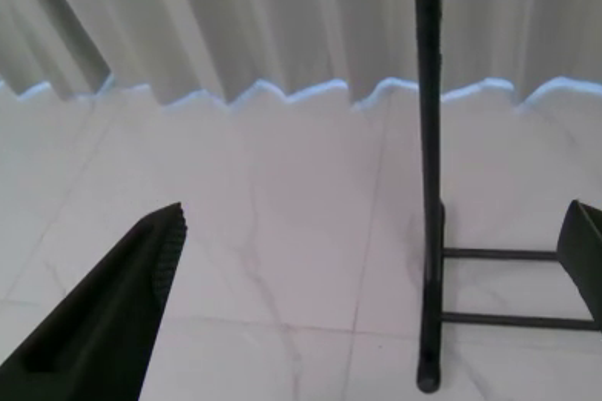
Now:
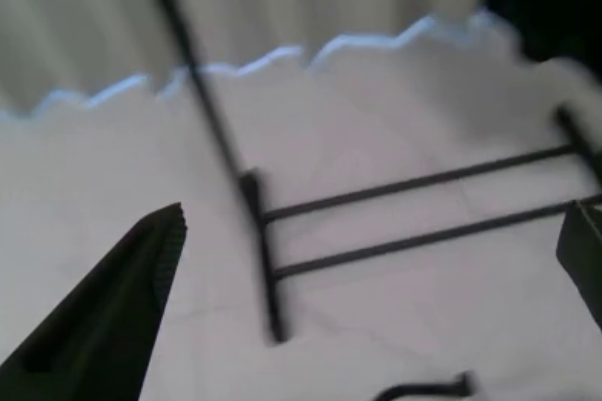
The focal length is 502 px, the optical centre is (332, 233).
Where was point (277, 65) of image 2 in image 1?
[486, 96]
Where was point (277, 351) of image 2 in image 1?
[425, 399]
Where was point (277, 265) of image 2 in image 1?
[445, 307]
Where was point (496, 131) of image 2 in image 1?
out of view
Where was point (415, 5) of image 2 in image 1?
out of view
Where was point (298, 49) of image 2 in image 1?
[511, 84]
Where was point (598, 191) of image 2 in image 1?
out of view
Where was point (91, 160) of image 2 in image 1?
[282, 154]
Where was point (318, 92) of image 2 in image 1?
[522, 133]
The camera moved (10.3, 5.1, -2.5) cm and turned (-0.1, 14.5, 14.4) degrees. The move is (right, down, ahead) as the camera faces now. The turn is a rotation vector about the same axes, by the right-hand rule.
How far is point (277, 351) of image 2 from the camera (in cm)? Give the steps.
Same point in image 1: (425, 399)
Lens distortion: small
Without the rotation = (425, 399) rotated by (0.1, -14.5, -14.4) degrees = (335, 382)
Parallax in x = 335 - 277 = 58 px
Pixels from centre = 335 - 332 = 3 px
Depth = (focal length * move right - pixels from centre * move ahead) / parallax = (502 * 10.3 - 3 * (-2.5)) / 58 = (5170.6 - (-7.5)) / 58 = 5178.1 / 58 = 89.3 cm
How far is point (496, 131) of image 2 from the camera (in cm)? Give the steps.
Same point in image 1: out of view, so can't triangulate
Estimated depth ≈ 113.1 cm
